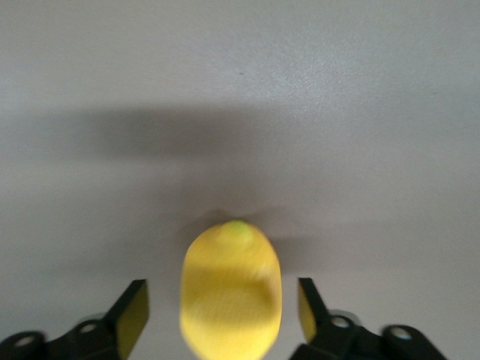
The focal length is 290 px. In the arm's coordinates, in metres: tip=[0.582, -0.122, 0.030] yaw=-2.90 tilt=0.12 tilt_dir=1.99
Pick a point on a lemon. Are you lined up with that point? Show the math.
Lemon: pixel (231, 289)
Where the gripper would land: (222, 286)
Offset right in the image: about 0.005 m
Offset up in the image: about 0.004 m
Image right, in the arm's axes = (cos(yaw), sin(yaw)) = (cos(-2.90), sin(-2.90)) = (-0.971, -0.239)
Image up, in the arm's axes = (-sin(yaw), cos(yaw)) = (0.239, -0.971)
Move = offset right * image right + offset up * image up = 0.005 * (-0.971, -0.239) + 0.004 * (0.239, -0.971) = (-0.004, -0.005) m
New position = tip + move = (0.582, -0.122) + (-0.004, -0.005) = (0.578, -0.127) m
Length of the move = sqrt((-0.004)^2 + (-0.005)^2) = 0.006 m
Lined up (within 0.02 m)? 0.006 < 0.02, so yes
